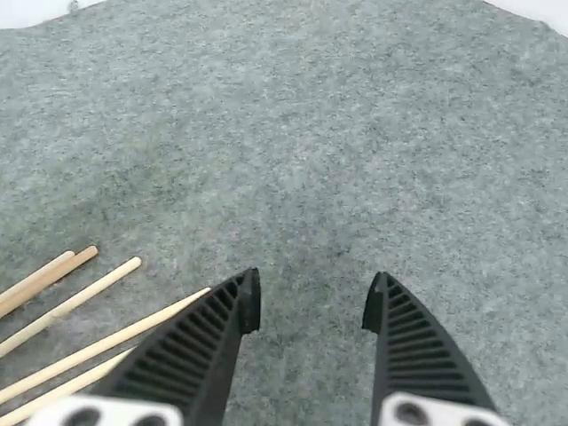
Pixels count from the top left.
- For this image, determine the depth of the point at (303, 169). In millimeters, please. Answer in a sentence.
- Seen from the camera, the point at (303, 169) lies at a depth of 237 millimetres.
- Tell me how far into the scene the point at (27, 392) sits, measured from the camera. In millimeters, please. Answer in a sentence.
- Seen from the camera, the point at (27, 392) lies at a depth of 173 millimetres.
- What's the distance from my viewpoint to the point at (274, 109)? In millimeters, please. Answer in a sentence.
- The point at (274, 109) is at a depth of 266 millimetres.
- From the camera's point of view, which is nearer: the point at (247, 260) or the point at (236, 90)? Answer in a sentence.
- Between the point at (247, 260) and the point at (236, 90), the one closer to the camera is the point at (247, 260).
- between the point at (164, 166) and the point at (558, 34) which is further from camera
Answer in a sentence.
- Given the point at (164, 166) and the point at (558, 34), the farther one from the lens is the point at (558, 34).
